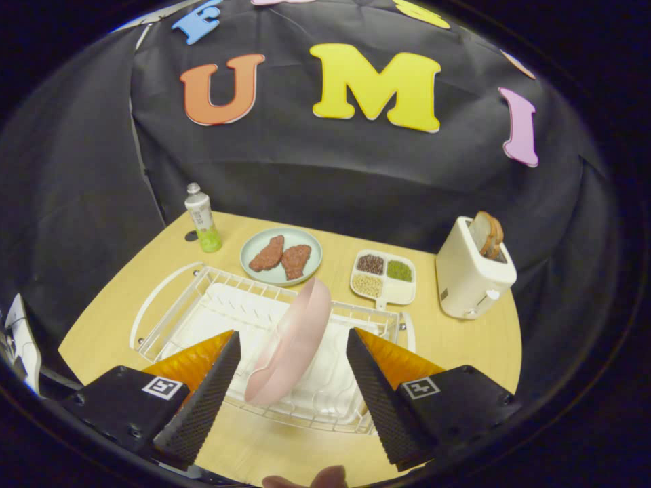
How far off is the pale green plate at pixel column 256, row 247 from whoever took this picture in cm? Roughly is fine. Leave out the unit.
56
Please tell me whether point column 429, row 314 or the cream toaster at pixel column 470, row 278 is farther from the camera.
point column 429, row 314
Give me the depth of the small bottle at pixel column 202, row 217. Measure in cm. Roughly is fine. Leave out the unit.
46
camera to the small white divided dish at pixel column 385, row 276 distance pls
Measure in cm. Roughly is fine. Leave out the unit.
51
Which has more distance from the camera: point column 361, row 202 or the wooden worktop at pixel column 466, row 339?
point column 361, row 202
